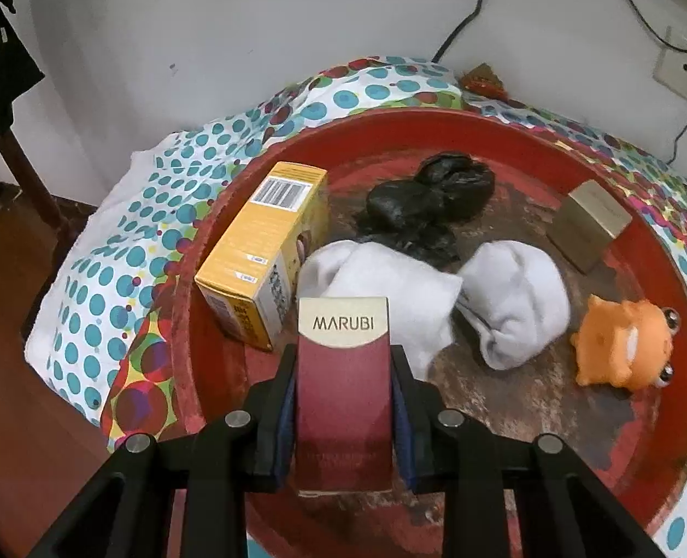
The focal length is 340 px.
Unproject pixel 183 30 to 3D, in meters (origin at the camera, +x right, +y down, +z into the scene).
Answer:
(-0.264, -0.405, 0.394)

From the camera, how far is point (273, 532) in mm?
88

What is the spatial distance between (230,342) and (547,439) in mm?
149

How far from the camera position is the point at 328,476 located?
0.085 metres

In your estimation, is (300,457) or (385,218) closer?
(300,457)

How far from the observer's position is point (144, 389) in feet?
0.501

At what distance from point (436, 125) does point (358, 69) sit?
0.145 m

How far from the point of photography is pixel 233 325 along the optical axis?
0.506ft

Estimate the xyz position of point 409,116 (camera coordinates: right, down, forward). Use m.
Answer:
(0.053, -0.128, 0.241)

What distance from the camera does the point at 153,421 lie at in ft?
0.471

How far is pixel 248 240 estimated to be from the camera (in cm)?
14.2

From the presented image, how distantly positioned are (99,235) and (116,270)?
0.161 metres

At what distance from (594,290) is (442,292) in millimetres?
148

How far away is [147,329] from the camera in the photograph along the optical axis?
6.78 inches

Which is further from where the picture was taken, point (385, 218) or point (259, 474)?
point (385, 218)

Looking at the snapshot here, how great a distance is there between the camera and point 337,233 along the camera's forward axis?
8.40 inches

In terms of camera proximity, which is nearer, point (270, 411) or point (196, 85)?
point (270, 411)

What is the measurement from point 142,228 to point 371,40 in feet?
1.330

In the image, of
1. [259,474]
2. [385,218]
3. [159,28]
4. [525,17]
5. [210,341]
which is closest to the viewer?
[259,474]

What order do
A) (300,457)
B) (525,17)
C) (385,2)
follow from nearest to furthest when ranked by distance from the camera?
(300,457)
(525,17)
(385,2)

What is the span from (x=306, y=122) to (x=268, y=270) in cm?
19.7

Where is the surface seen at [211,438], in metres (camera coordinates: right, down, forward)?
(-0.032, 0.038, 0.070)

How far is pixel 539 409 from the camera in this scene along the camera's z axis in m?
0.147
